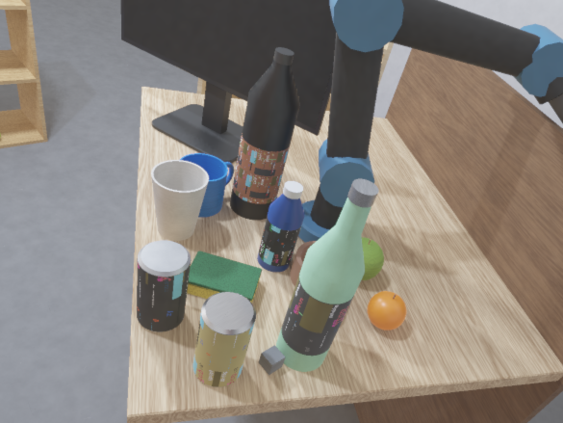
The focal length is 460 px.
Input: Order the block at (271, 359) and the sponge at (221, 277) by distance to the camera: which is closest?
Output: block
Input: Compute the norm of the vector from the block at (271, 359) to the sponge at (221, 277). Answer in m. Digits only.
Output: 0.161
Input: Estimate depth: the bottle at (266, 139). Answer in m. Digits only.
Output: 0.786
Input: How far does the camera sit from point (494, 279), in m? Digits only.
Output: 0.905
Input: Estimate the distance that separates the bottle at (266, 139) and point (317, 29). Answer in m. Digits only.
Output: 0.240
